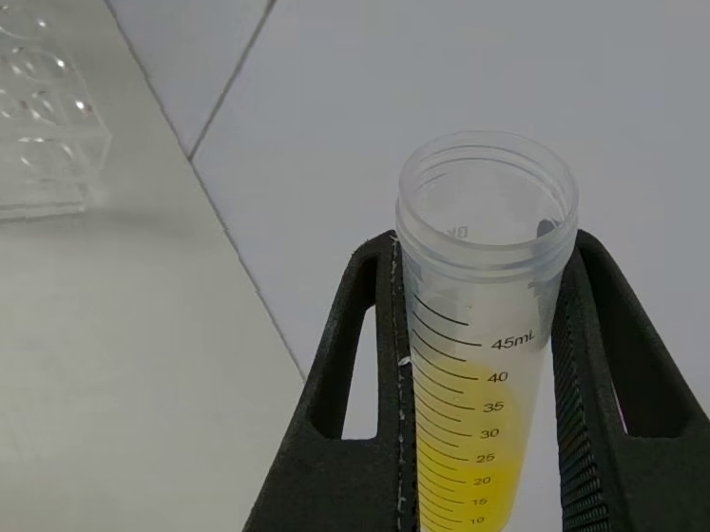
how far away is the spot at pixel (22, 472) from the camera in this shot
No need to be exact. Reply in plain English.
The spot at pixel (22, 472) is at a depth of 34 cm.
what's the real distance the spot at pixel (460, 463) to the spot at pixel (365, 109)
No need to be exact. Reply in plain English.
The spot at pixel (460, 463) and the spot at pixel (365, 109) are 28 cm apart.
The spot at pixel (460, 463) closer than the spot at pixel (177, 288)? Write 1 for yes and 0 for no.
1
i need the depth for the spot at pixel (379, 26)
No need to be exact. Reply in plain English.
Relative to the camera, the spot at pixel (379, 26) sits at a depth of 36 cm.
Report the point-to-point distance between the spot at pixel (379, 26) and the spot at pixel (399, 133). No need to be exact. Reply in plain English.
The actual distance between the spot at pixel (379, 26) and the spot at pixel (399, 133) is close to 6 cm.
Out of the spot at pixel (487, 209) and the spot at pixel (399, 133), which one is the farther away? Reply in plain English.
Of the spot at pixel (487, 209) and the spot at pixel (399, 133), the more distant from the viewpoint is the spot at pixel (399, 133).
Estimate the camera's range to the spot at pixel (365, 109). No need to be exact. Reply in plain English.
Relative to the camera, the spot at pixel (365, 109) sits at a depth of 38 cm.
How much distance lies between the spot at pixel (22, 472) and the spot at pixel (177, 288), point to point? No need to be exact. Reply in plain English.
In the real scene, the spot at pixel (22, 472) and the spot at pixel (177, 288) are separated by 16 cm, point to point.
